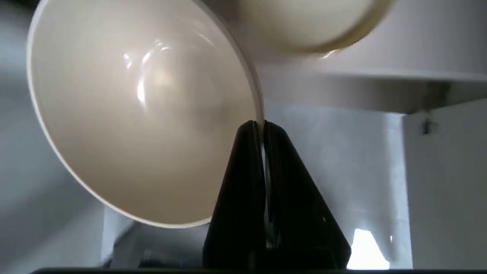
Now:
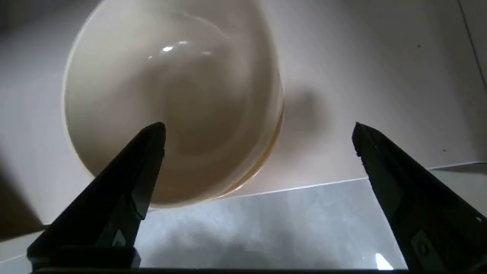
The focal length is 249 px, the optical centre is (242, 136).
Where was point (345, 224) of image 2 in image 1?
[350, 166]
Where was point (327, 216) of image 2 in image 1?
[337, 155]
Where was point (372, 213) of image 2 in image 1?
[377, 162]
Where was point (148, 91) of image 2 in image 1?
out of view
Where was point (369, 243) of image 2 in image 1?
[365, 186]
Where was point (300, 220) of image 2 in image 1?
[311, 153]
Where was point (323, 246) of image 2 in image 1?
[324, 180]
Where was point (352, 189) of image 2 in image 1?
[367, 137]
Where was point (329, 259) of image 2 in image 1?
[326, 191]
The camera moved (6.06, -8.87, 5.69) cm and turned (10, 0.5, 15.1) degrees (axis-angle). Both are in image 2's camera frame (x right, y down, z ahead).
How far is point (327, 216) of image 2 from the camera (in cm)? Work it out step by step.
In image 1: (337, 155)
Lens distortion: small
Without the rotation = (337, 155) rotated by (-10, -0.5, -15.1) degrees = (344, 173)
Shift in y = 173 - 216 = -43 px
Pixels from centre = 173 - 136 = 37 px
Depth = (focal length * move down - pixels from centre * move ahead) / shift = (249 * (-8.87) - 37 * 5.69) / (-43) = (-2208.63 - 210.53) / (-43) = -2419.16 / (-43) = 56.3 cm
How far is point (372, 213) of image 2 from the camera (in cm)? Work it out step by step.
In image 1: (377, 162)
Lens distortion: small
Without the rotation = (377, 162) rotated by (-10, -0.5, -15.1) degrees = (385, 169)
Shift in y = 169 - 213 = -44 px
Pixels from centre = 169 - 136 = 33 px
Depth = (focal length * move down - pixels from centre * move ahead) / shift = (249 * (-8.87) - 33 * 5.69) / (-44) = (-2208.63 - 187.77) / (-44) = -2396.4 / (-44) = 54.5 cm
